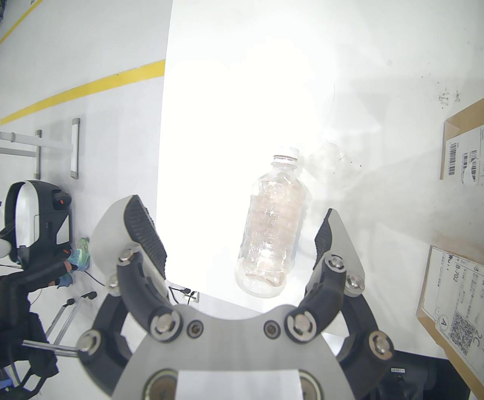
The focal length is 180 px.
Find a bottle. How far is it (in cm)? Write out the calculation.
Location: (264, 261)
Endpoints: (257, 296), (288, 148)
Span in the image = √((288 - 257)² + (296 - 148)²) = 151 px
Physical span ≈ 18.0 cm
Distance = focal length × physical span / span in the image = 180 × 18.0 / 151 = 21.5 cm
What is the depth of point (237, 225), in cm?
28.3
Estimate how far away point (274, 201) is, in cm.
21.1
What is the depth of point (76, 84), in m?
1.375
